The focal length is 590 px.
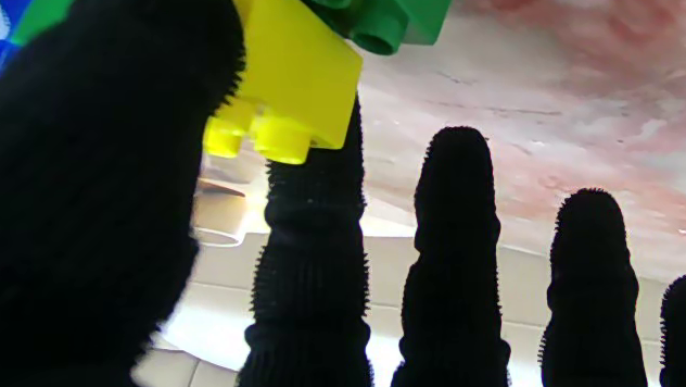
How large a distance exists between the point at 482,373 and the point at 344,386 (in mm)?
30

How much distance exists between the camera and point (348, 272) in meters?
0.137

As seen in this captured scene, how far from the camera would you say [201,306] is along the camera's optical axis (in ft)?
1.854

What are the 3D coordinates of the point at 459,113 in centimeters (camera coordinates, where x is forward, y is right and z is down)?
(20.1, 4.1, -2.8)

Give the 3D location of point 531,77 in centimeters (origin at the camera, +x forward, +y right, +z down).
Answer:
(15.7, 5.2, -3.2)

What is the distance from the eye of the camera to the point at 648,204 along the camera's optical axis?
0.233m

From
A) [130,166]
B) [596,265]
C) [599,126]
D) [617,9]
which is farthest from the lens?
[599,126]

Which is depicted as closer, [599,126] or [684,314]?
[684,314]

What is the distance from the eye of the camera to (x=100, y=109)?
6.2 cm

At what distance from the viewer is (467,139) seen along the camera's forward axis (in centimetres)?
14.8

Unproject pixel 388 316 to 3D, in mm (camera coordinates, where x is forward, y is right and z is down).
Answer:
(488, 39, 99)

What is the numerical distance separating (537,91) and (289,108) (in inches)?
3.58

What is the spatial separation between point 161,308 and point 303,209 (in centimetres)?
7.0

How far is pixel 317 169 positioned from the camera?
13.3cm

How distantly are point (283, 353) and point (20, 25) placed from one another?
0.301 ft

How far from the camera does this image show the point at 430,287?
5.46 inches

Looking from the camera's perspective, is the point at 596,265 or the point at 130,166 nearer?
the point at 130,166

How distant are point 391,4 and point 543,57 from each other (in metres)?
0.058

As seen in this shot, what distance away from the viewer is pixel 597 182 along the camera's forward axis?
0.225m

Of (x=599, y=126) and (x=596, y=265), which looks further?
(x=599, y=126)

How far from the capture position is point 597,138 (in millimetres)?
184

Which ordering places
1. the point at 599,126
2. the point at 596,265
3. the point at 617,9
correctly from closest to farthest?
the point at 617,9, the point at 596,265, the point at 599,126

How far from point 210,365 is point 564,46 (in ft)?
1.667
